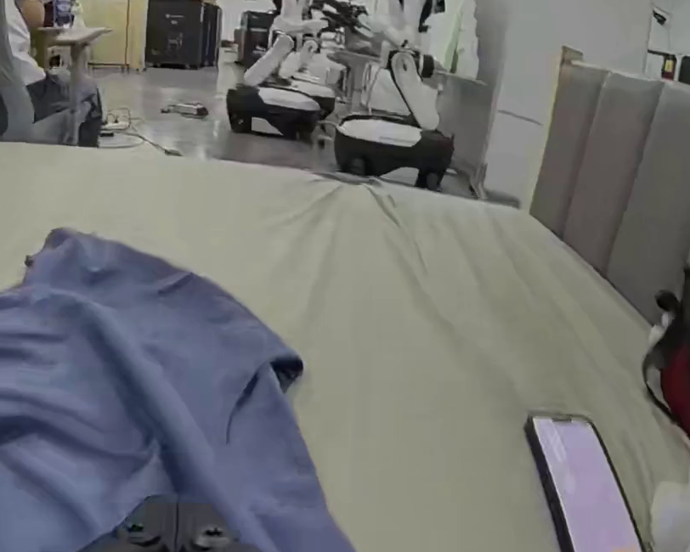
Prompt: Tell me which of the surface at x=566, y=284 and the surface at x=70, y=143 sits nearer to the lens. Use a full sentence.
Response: Comparing the surface at x=566, y=284 and the surface at x=70, y=143, the smaller distance from the camera belongs to the surface at x=566, y=284.

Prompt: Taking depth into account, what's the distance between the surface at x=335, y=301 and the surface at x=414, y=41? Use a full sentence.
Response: Taking depth into account, the surface at x=335, y=301 and the surface at x=414, y=41 are 2.5 meters apart.

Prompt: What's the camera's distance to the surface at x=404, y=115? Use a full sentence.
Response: The distance between the lens and the surface at x=404, y=115 is 3.1 meters.

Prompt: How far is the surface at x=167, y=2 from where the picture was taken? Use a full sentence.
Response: From the viewpoint of this photo, the surface at x=167, y=2 is 6.0 meters away.

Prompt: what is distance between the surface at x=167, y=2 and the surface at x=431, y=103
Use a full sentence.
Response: The distance of the surface at x=167, y=2 from the surface at x=431, y=103 is about 5.2 meters.

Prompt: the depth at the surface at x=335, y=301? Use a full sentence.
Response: Along the camera's viewing axis, the surface at x=335, y=301 is 0.5 meters out.

